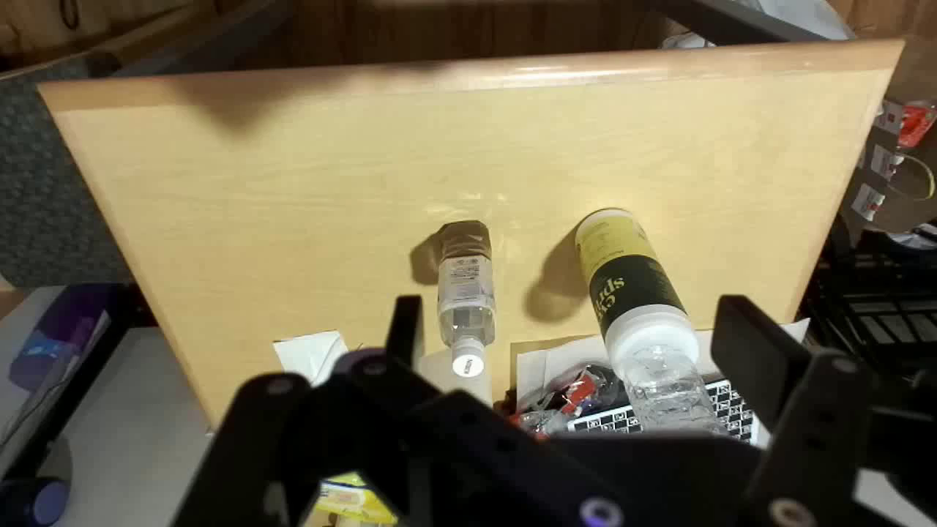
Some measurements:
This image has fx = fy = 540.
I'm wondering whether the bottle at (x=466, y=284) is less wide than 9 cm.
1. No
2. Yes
2
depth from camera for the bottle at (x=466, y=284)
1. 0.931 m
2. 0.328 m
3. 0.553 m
3
